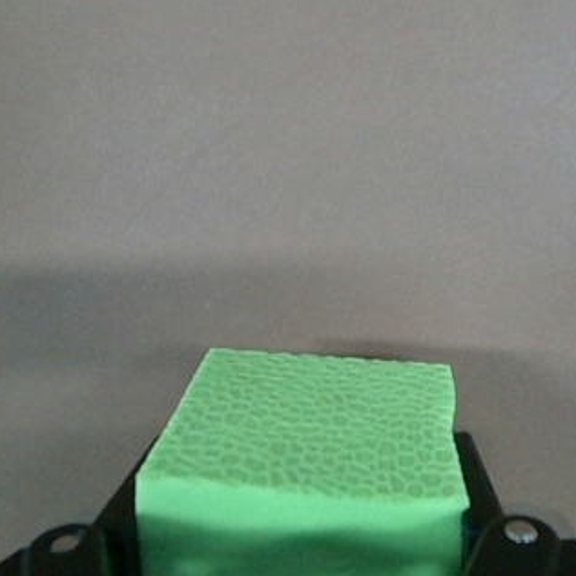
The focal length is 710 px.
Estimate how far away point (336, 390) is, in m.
0.165
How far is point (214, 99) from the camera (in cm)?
22.0
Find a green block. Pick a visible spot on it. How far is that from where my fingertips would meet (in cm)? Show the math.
Where the fingertips would meet: pixel (313, 462), depth ≈ 16.4 cm
Green block: pixel (301, 485), depth ≈ 12.7 cm
Forward = object depth - fingertip depth = 12.7 - 16.4 = -3.7 cm
Right of the fingertips ≈ 0.0 cm
Down from the fingertips ≈ -0.9 cm
Total distance = √(forward² + right² + down²) = √((-3.7)² + 0.0² + (-0.9)²) = 3.8 cm
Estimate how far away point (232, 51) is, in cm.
21.9
